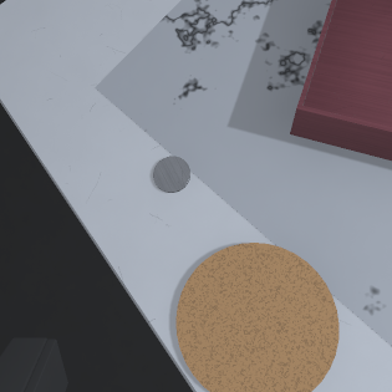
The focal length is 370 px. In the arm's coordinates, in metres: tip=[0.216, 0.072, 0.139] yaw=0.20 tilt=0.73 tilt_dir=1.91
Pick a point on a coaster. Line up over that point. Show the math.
Coaster: pixel (258, 326)
Where the gripper would land if lowered vertically: (244, 321)
Offset right in the picture ≈ 0.007 m
Offset up in the picture ≈ -0.004 m
Picture right, in the arm's axes = (cos(yaw), sin(yaw)) = (cos(0.20), sin(0.20)) = (0.980, 0.199)
Picture up, in the arm's axes = (-sin(yaw), cos(yaw)) = (-0.199, 0.980)
Move = offset right × picture right + offset up × picture up = 0.007 × (0.980, 0.199) + (-0.004) × (-0.199, 0.980) = (0.008, -0.003) m
Target = tip + move = (0.216, 0.072) + (0.008, -0.003) = (0.224, 0.069) m
Length of the move = √(0.008² + (-0.003)²) = 0.009 m
Lined up before the move (within 0.02 m)? 0.009 < 0.02, so yes
